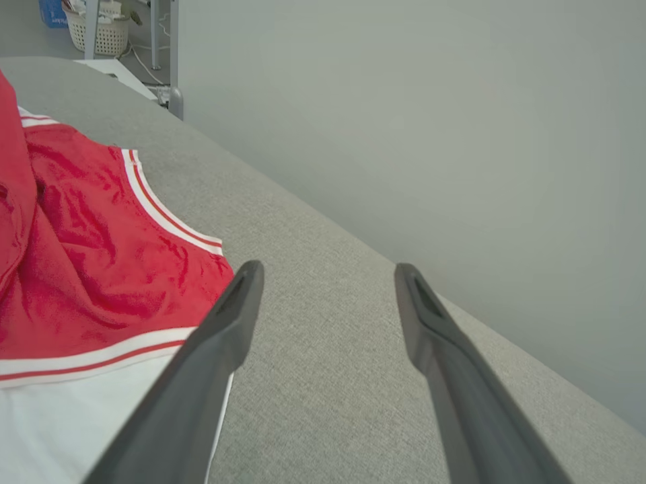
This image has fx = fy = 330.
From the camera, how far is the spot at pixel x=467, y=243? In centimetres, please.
52.3 cm

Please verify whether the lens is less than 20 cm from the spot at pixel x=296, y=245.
no

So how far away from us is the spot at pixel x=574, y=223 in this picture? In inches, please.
16.8 in

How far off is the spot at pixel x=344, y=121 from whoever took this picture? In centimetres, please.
55.1 cm

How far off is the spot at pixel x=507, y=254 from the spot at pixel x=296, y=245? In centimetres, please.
33.3 cm

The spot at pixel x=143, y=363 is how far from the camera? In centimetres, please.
21.7 cm

